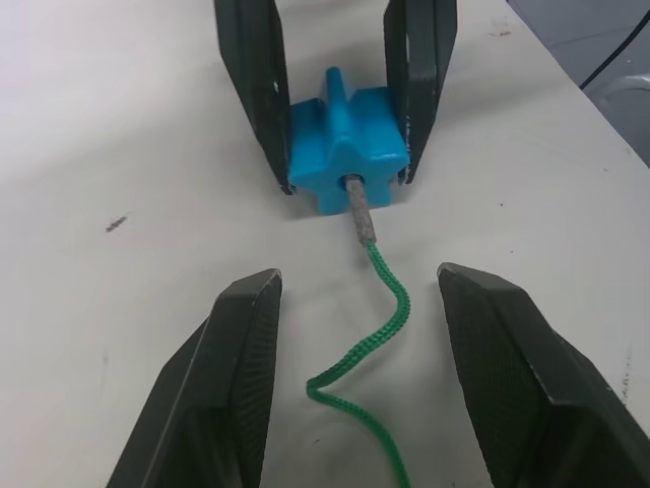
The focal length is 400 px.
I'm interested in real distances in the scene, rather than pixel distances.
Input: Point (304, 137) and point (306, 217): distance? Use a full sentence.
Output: The estimated distance from point (306, 217) to point (304, 137) is 2.4 centimetres.
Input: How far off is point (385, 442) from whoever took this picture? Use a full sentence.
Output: From the viewpoint of this photo, point (385, 442) is 8.7 centimetres away.
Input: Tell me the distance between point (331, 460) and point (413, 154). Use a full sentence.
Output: Measured in 3D, the distance from point (331, 460) to point (413, 154) is 7.8 centimetres.
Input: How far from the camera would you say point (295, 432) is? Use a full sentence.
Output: Point (295, 432) is at a depth of 9.1 centimetres.
